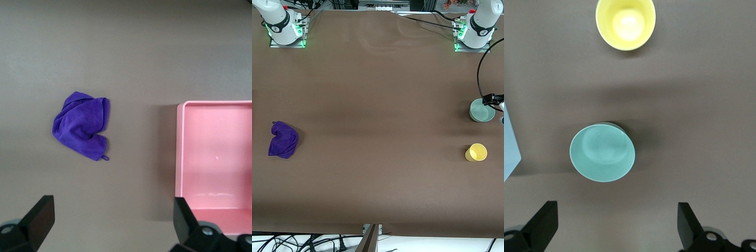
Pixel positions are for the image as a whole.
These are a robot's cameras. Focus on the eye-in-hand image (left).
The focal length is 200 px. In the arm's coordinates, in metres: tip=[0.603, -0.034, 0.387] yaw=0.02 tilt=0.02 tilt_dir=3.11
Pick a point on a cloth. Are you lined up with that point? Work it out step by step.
Cloth: at (82, 125)
Spot straight below the gripper: (127, 132)
Error right in the image ~ -0.110 m
Error up in the image ~ 0.026 m
Image right, in the arm's axes = (cos(yaw), sin(yaw)) = (cos(0.02), sin(0.02)) = (1.000, 0.020)
Image up, in the arm's axes = (-sin(yaw), cos(yaw)) = (-0.020, 1.000)
Move = error right * image right + error up * image up = -0.110 * (1.000, 0.020) + 0.026 * (-0.020, 1.000) = (-0.111, 0.024) m
Goal = tip + move = (0.603, -0.034) + (-0.111, 0.024) = (0.492, -0.010) m
Length of the move = sqrt((-0.111)**2 + 0.024**2) = 0.114 m
Lined up (within 0.02 m)? 0.114 >= 0.02, so no
